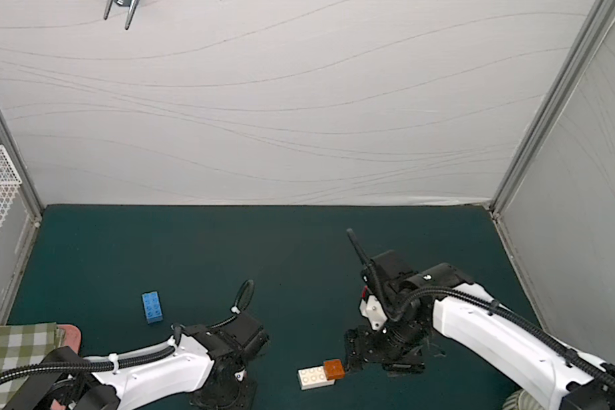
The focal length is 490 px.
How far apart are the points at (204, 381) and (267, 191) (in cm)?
66.9
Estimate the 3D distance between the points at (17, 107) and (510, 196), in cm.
117.9
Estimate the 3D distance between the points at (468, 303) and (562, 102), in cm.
70.6
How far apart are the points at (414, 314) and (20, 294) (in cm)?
84.1
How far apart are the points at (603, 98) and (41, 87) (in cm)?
110.6
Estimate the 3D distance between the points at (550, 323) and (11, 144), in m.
1.271
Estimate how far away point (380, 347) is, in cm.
75.1
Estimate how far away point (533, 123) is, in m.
1.088
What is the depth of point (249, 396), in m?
0.803
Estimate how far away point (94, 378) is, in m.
0.496
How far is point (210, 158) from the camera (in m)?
1.159
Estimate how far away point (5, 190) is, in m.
0.782
